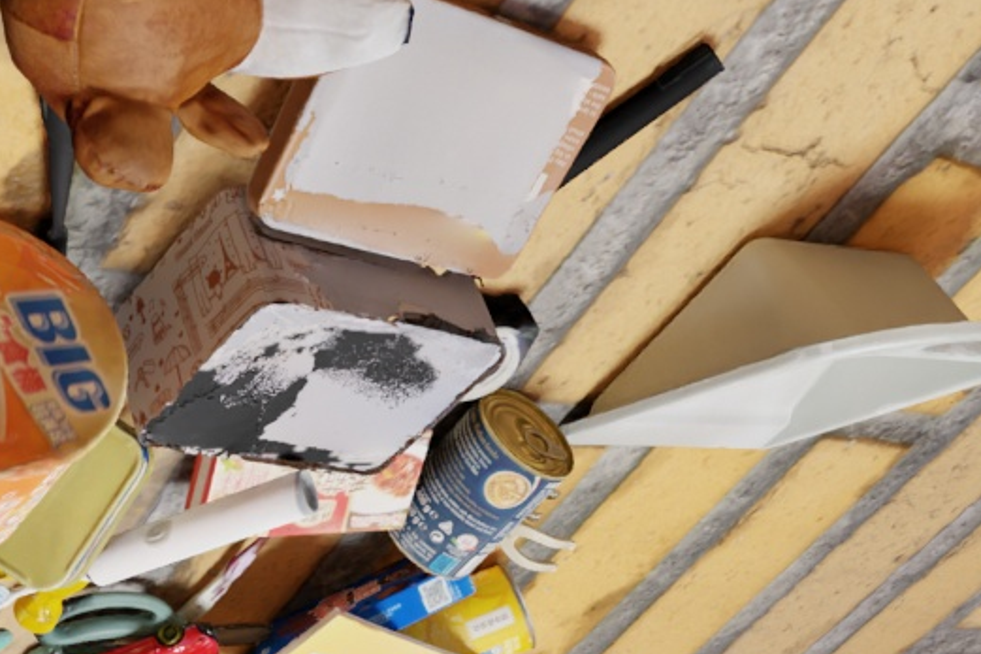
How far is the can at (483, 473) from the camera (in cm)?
112.3
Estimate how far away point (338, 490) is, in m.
1.052
